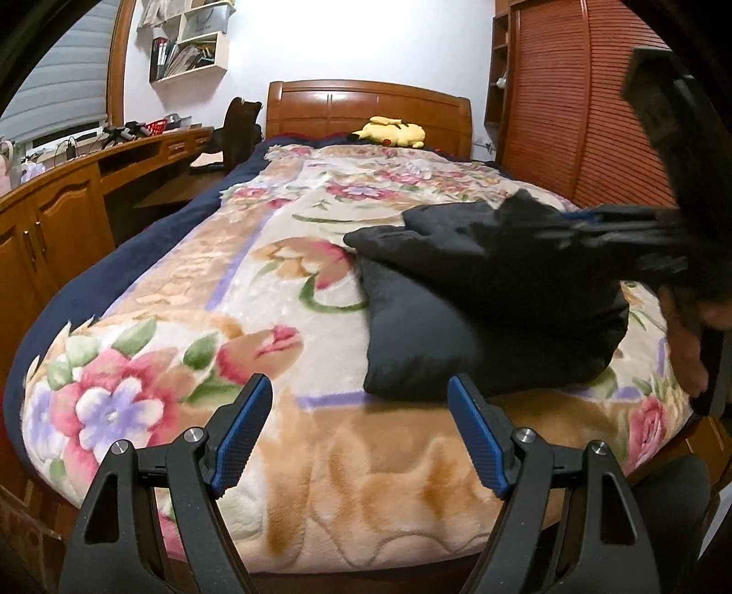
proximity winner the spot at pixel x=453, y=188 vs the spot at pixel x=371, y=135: the spot at pixel x=453, y=188
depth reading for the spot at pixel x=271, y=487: 129 mm
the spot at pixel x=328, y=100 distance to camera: 1385 mm
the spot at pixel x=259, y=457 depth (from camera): 144 mm
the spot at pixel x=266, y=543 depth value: 103 mm
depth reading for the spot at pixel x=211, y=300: 278 mm
